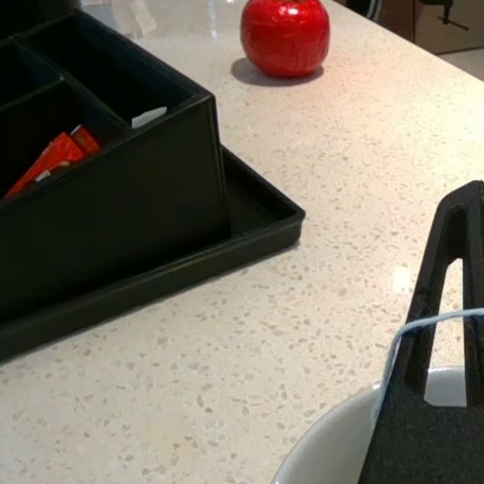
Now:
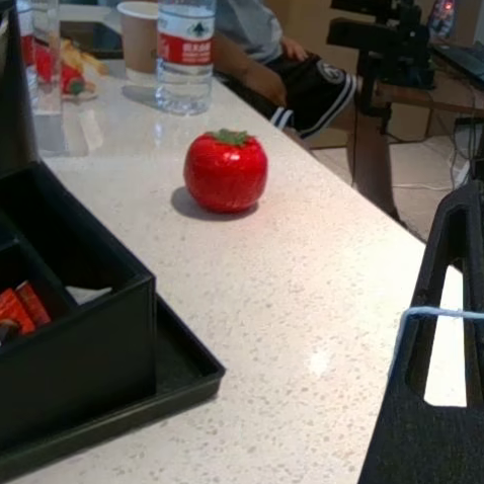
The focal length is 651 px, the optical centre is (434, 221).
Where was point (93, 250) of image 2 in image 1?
[144, 81]
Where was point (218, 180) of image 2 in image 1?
[277, 39]
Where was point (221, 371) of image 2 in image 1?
[300, 214]
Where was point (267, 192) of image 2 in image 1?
[332, 57]
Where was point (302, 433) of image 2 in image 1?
[396, 275]
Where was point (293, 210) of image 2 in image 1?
[361, 72]
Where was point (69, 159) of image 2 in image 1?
hidden
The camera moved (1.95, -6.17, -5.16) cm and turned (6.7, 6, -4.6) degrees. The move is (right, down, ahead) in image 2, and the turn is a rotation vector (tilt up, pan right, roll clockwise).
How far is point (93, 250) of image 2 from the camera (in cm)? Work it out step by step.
In image 1: (144, 81)
Lens distortion: small
With the camera's turn undone = (144, 81) rotated by (-6.7, -6, 4.6) degrees = (75, 128)
Parallax in y = 128 - 250 = -122 px
Pixels from centre = 128 - 221 = -93 px
Depth = (focal length * move down - pixels from centre * move ahead) / parallax = (651 * (-6.17) - (-93) * (-5.16)) / (-122) = (-4016.67 - 479.88) / (-122) = -4496.55 / (-122) = 36.9 cm
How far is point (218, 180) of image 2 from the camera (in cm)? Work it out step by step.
In image 1: (277, 39)
Lens distortion: small
With the camera's turn undone = (277, 39) rotated by (-6.7, -6, 4.6) degrees = (220, 100)
Parallax in y = 100 - 180 = -80 px
Pixels from centre = 100 - 221 = -121 px
Depth = (focal length * move down - pixels from centre * move ahead) / parallax = (651 * (-6.17) - (-121) * (-5.16)) / (-80) = (-4016.67 - 624.36) / (-80) = -4641.03 / (-80) = 58.0 cm
